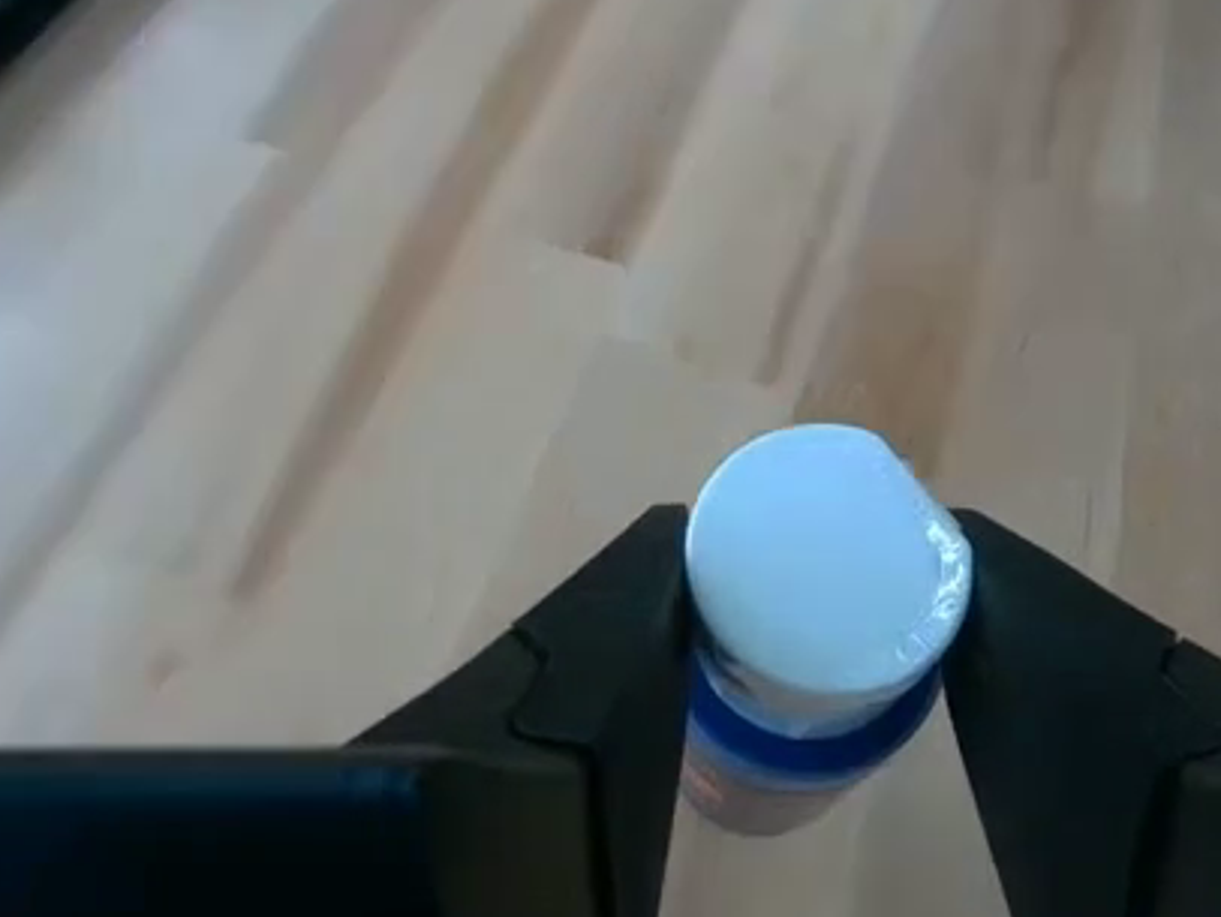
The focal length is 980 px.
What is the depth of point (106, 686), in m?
0.191
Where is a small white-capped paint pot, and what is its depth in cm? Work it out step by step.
Position in the image: (825, 548)
Edges: (704, 627), (953, 630)
Size in the image = √((953 − 704)² + (630 − 627)²) = 249 px
Real size ≈ 2.2 cm
Distance = focal length × real size ÷ size in the image = 980 × 2.2 ÷ 249 = 8.7 cm
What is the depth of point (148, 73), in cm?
27.5
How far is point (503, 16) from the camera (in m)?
0.301
